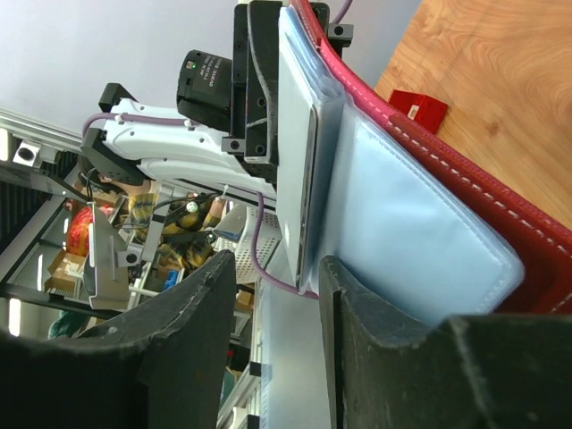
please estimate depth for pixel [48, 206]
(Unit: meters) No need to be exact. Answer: 4.35
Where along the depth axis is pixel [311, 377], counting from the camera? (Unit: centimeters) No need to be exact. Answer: 56
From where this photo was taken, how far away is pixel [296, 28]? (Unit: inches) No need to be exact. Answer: 6
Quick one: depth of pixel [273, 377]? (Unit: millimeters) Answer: 717
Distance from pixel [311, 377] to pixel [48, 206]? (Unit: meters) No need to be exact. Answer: 4.68
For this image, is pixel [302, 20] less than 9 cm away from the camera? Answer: No
